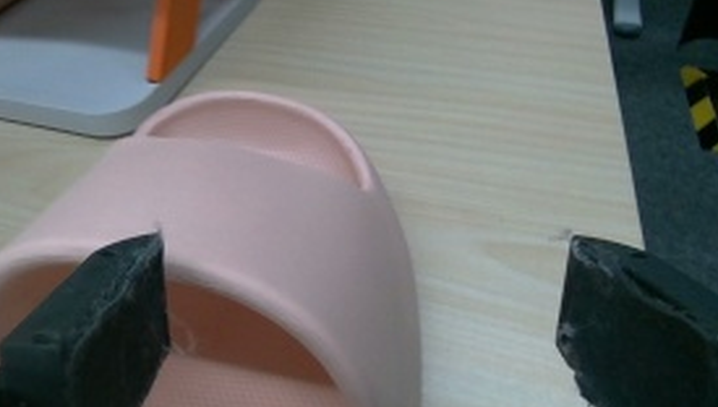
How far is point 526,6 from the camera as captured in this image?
0.36 meters

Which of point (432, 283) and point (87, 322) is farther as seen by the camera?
point (432, 283)

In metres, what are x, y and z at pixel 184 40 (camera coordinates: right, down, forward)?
(-0.086, -0.080, 0.276)

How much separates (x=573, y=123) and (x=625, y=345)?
0.687 feet

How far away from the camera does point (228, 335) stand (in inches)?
6.96

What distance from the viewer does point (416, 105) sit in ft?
0.92

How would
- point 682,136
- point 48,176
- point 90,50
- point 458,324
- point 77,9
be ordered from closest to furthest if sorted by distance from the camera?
point 458,324 < point 48,176 < point 90,50 < point 77,9 < point 682,136

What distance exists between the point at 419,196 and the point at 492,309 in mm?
59

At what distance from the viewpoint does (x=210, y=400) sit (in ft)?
0.54

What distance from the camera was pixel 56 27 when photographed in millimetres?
311

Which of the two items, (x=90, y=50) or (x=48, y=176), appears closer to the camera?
(x=48, y=176)

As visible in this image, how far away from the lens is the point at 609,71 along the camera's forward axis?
30.8cm

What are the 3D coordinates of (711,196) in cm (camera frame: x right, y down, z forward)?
(70.3, -1.1, 119.4)

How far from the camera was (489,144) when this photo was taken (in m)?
0.26

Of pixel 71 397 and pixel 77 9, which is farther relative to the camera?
pixel 77 9

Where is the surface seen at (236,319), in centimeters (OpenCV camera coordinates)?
(-3.9, 3.7, 17.8)

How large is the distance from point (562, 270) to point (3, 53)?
292mm

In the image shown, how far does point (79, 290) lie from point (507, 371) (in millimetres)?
140

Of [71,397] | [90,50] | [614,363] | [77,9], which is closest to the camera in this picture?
[71,397]

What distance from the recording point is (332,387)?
0.559 ft

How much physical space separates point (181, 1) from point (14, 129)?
10.0cm

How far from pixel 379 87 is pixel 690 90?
55.85 inches

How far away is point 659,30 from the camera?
5.559 ft
